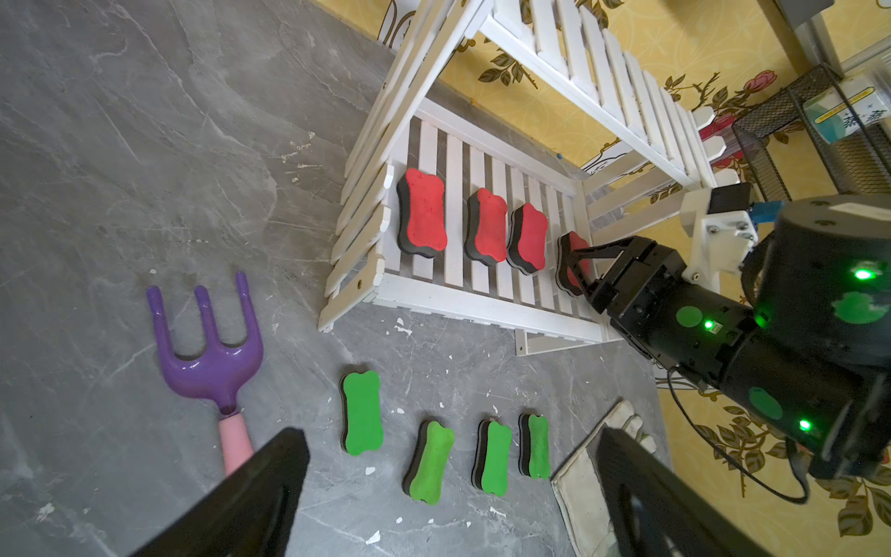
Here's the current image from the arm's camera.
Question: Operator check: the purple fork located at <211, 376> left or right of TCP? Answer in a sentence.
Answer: To bring the tool in line with the purple fork located at <211, 376>, nudge it left.

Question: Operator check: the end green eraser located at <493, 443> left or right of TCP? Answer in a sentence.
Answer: To bring the tool in line with the end green eraser located at <493, 443>, nudge it right.

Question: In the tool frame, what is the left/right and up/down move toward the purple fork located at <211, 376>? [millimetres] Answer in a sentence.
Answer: In the tool frame, pointing the fingers straight at the purple fork located at <211, 376> calls for a shift of 203 mm left and 108 mm down.

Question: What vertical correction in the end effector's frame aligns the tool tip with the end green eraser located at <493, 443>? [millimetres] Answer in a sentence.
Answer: The up/down move of the end effector in its own frame that lines it up with the end green eraser located at <493, 443> is 262 mm down.

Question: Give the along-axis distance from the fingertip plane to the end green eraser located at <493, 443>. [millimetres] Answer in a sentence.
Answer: The gripper's remaining advance to be level with the end green eraser located at <493, 443> is 187 mm.

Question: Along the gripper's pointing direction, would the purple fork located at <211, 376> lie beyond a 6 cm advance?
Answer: yes

